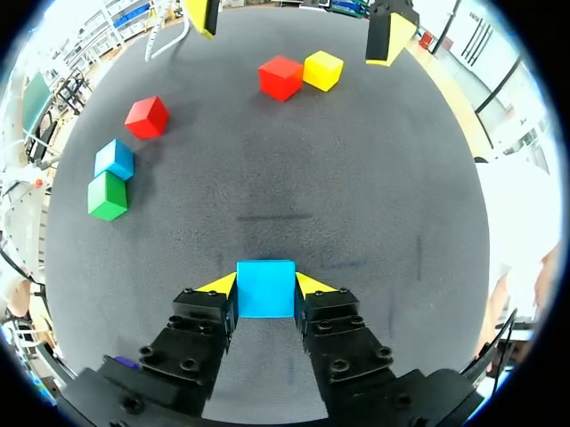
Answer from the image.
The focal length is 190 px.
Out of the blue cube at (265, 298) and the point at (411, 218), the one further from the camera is the point at (411, 218).
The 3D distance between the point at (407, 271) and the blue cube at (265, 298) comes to 5 inches.
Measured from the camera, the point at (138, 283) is 5 inches away.
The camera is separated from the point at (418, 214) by 5 inches.
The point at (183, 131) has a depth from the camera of 6 inches.
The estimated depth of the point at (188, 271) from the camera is 5 inches.
